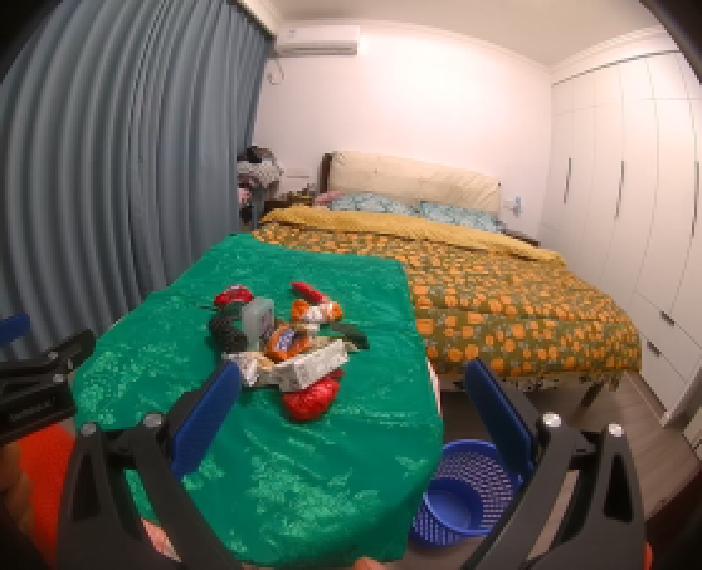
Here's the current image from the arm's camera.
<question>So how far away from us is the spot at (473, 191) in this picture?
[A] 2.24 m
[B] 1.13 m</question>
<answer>A</answer>
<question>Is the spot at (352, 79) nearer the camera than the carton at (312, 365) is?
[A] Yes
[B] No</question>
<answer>B</answer>
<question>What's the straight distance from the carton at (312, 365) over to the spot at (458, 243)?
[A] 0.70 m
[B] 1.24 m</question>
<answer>B</answer>
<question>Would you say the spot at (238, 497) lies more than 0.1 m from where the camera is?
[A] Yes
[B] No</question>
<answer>A</answer>
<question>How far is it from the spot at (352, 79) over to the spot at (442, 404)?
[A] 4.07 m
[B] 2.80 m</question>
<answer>B</answer>
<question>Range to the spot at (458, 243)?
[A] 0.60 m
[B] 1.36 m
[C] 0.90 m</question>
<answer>B</answer>
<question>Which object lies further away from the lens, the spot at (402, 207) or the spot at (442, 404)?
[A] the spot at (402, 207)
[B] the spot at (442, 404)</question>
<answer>A</answer>
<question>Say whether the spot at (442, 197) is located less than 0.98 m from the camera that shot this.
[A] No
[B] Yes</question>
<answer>A</answer>
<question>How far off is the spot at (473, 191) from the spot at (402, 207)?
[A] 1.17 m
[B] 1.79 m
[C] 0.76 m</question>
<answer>C</answer>
